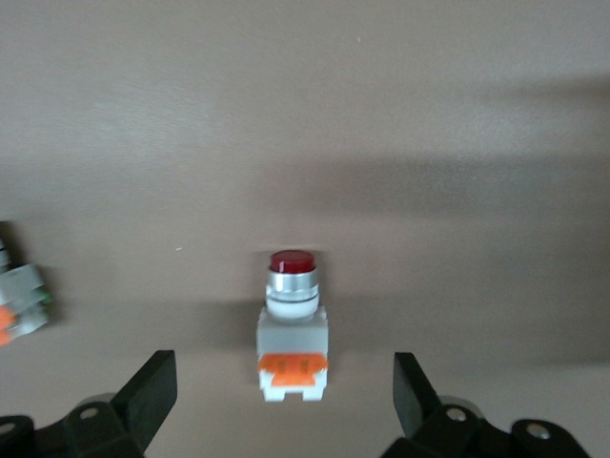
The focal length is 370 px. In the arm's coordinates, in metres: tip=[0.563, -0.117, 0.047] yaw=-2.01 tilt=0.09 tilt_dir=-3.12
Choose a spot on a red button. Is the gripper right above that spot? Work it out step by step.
Red button: pixel (294, 325)
Going straight down, the gripper lands at: (286, 342)
Gap right in the picture ≈ 0.004 m
Gap up in the picture ≈ 0.008 m
Picture right, in the arm's axes = (cos(yaw), sin(yaw)) = (cos(-2.01), sin(-2.01)) = (-0.425, -0.905)
Picture up, in the arm's axes = (-sin(yaw), cos(yaw)) = (0.905, -0.425)
Move = gap right × picture right + gap up × picture up = 0.004 × (-0.425, -0.905) + 0.008 × (0.905, -0.425) = (0.006, -0.007) m
Target = tip + move = (0.563, -0.117) + (0.006, -0.007) = (0.569, -0.124) m
Distance to move = √(0.006² + (-0.007)²) = 0.009 m
Lined up (within 0.02 m)? 0.009 < 0.02, so yes
